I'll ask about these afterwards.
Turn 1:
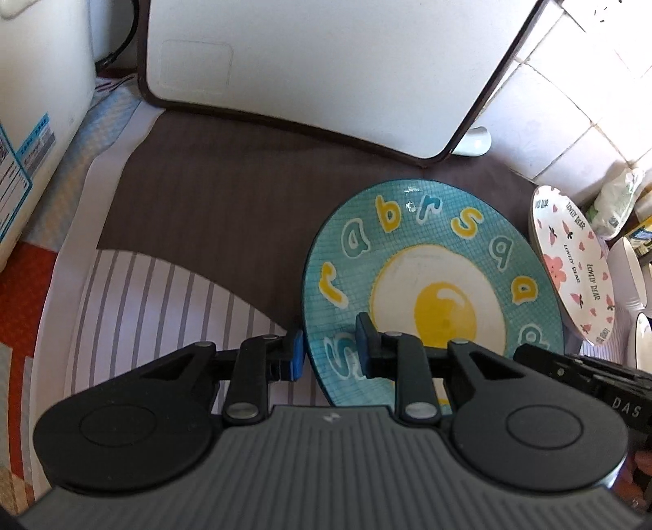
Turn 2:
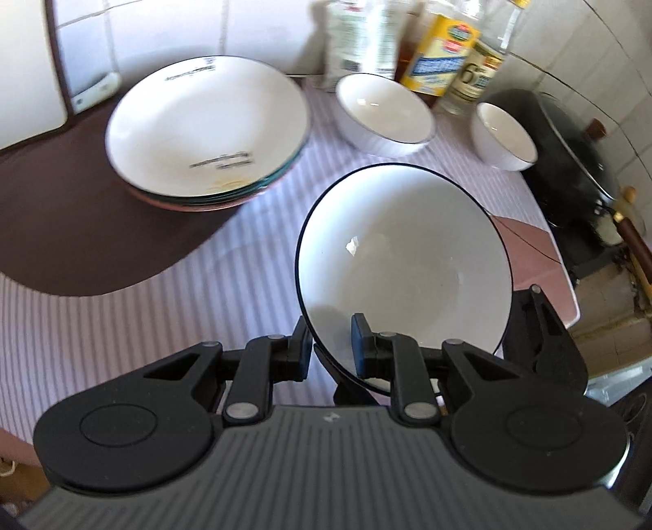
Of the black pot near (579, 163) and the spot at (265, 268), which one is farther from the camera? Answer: The black pot near (579, 163) is the more distant one.
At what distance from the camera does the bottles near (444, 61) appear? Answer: It's 332 mm away.
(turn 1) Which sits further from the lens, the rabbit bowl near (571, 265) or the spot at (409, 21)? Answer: I think the rabbit bowl near (571, 265).
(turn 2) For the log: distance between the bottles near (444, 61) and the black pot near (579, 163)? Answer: Somewhere around 263 mm.
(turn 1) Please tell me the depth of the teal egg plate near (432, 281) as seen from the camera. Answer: Depth: 192 mm.
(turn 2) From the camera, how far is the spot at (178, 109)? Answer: Close to 278 mm.
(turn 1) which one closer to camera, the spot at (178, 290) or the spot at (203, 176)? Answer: The spot at (178, 290) is closest.
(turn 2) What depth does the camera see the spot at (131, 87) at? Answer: Estimated at 297 mm.
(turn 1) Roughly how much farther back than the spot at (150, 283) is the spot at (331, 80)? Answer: By about 47 mm.
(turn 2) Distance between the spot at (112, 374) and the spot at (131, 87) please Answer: Roughly 347 mm.
